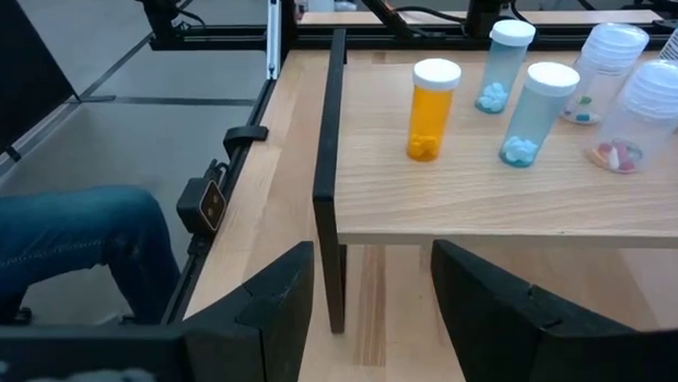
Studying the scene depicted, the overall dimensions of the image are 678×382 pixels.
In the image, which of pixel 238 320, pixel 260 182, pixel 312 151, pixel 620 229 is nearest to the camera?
pixel 238 320

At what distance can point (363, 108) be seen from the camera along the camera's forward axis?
0.282m

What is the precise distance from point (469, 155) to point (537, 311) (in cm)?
19.1

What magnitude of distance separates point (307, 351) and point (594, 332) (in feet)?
0.889

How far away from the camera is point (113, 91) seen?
216.0 centimetres

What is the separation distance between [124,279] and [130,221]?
0.151 m

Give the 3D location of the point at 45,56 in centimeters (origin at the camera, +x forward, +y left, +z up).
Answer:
(194.0, 162.1, 74.2)

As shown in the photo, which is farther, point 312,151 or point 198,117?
point 198,117

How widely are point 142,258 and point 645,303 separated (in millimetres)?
767

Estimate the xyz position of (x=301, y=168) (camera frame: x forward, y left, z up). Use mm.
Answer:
(450, 48, 29)

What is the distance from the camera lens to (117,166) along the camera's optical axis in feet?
5.454

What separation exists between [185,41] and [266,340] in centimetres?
75.3

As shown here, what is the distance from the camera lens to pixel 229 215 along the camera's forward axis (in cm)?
40.0

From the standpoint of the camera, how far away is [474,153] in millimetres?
242

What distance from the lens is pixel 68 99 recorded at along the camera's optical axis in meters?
2.084

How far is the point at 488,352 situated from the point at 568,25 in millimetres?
766

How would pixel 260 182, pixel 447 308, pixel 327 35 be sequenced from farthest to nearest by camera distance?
pixel 327 35
pixel 260 182
pixel 447 308

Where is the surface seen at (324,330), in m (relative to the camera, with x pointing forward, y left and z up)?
(0.306, 0.013, -0.120)

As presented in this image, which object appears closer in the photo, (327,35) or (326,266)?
(326,266)

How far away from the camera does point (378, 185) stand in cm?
22.4

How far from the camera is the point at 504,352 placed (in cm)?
6.7

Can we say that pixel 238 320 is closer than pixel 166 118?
Yes

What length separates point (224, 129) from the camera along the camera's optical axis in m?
1.835
